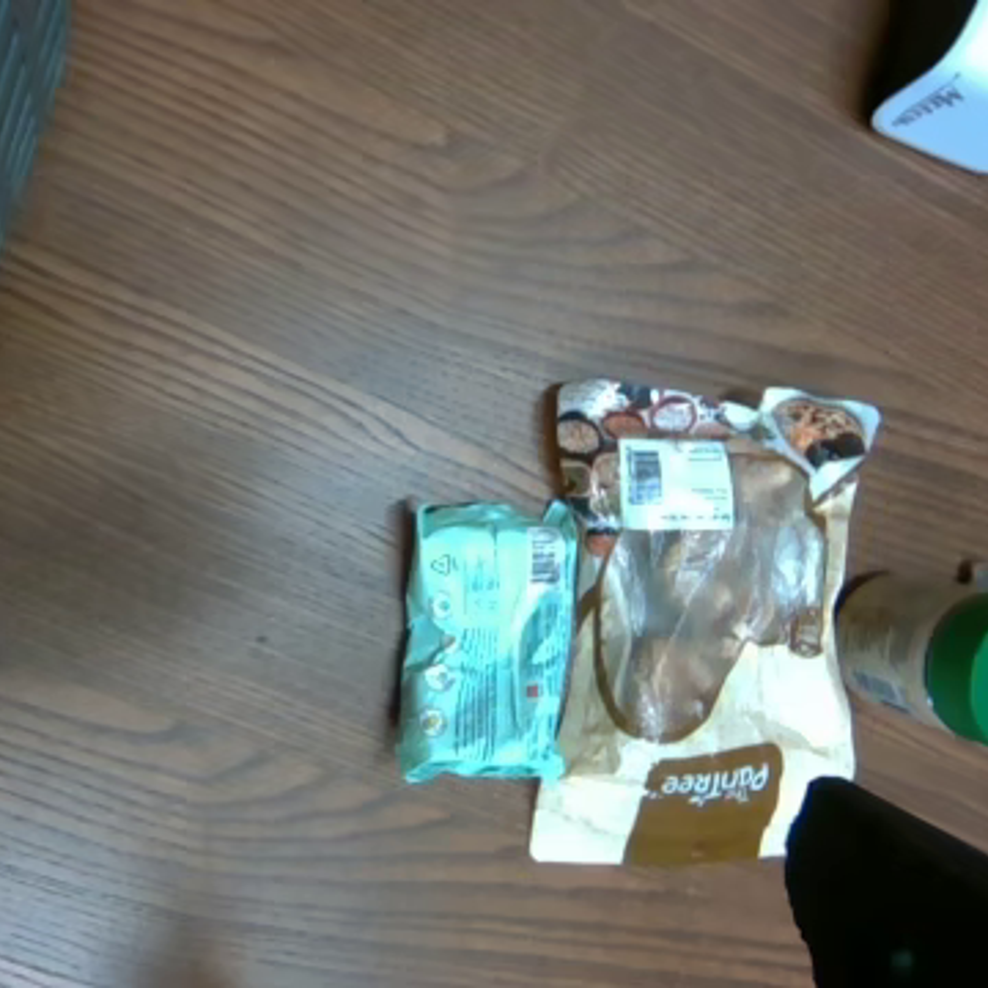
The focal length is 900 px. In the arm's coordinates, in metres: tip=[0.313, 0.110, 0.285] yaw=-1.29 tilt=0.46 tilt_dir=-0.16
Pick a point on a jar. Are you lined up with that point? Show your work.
Jar: at (975, 657)
Where the gripper would land: (217, 547)
Error right in the picture ≈ 0.303 m
Error up in the picture ≈ -0.040 m
Picture right, in the arm's axes = (cos(yaw), sin(yaw)) = (cos(-1.29), sin(-1.29)) = (0.277, -0.961)
Picture up, in the arm's axes = (-sin(yaw), cos(yaw)) = (0.961, 0.277)
Move = error right × picture right + error up × picture up = 0.303 × (0.277, -0.961) + (-0.040) × (0.961, 0.277) = (0.045, -0.302) m
Target = tip + move = (0.313, 0.110) + (0.045, -0.302) = (0.358, -0.192) m
Distance to move = √(0.045² + (-0.302)²) = 0.305 m
Lined up (within 0.02 m)? 0.305 ≥ 0.02, so no
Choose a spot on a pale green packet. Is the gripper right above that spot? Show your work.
Pale green packet: at (492, 572)
Where the gripper would land: (217, 547)
Error right in the picture ≈ 0.115 m
Error up in the picture ≈ -0.010 m
Picture right, in the arm's axes = (cos(yaw), sin(yaw)) = (cos(-1.29), sin(-1.29)) = (0.277, -0.961)
Picture up, in the arm's axes = (-sin(yaw), cos(yaw)) = (0.961, 0.277)
Move = error right × picture right + error up × picture up = 0.115 × (0.277, -0.961) + (-0.010) × (0.961, 0.277) = (0.022, -0.113) m
Target = tip + move = (0.313, 0.110) + (0.022, -0.113) = (0.335, -0.003) m
Distance to move = √(0.022² + (-0.113)²) = 0.115 m
Lined up (within 0.02 m)? 0.115 ≥ 0.02, so no
